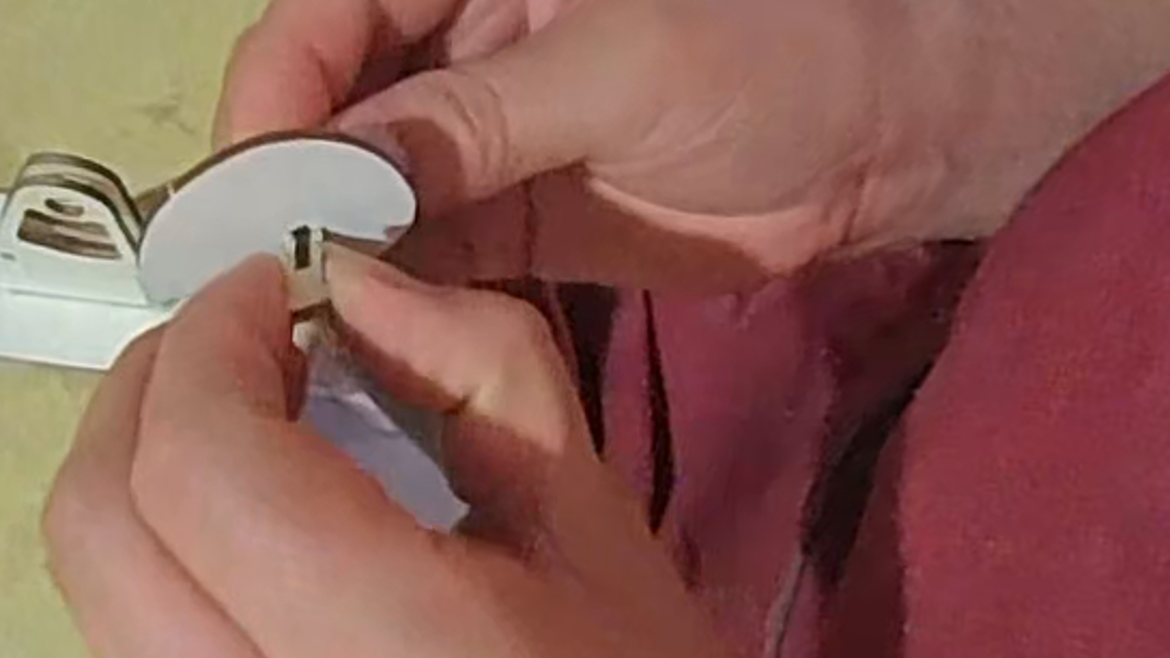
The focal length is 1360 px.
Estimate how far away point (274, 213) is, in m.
0.21
